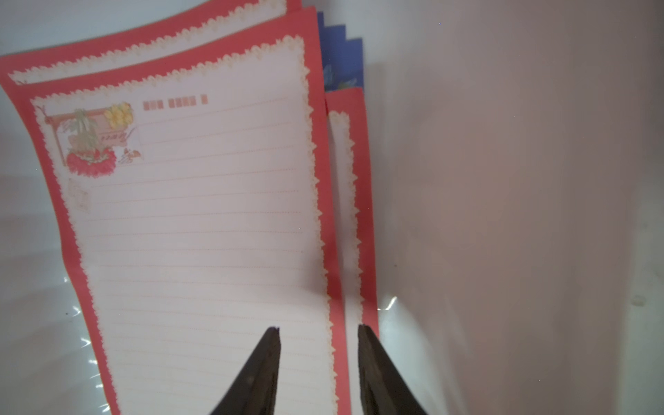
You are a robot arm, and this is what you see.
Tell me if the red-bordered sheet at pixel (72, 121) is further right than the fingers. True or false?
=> False
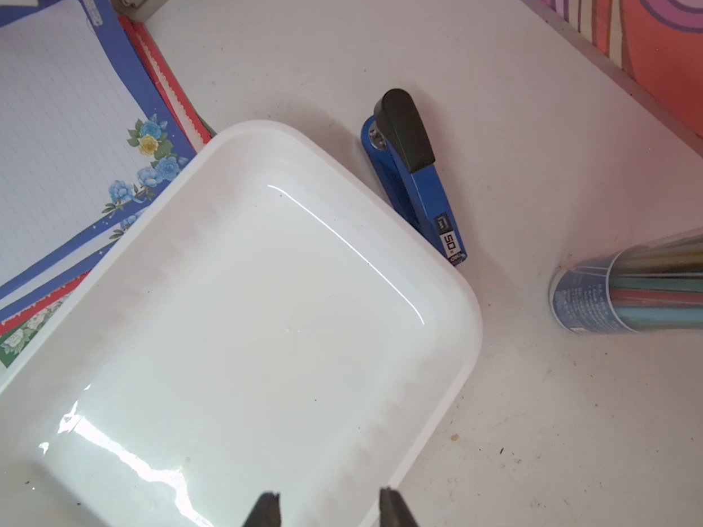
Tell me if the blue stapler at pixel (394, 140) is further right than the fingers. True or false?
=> True
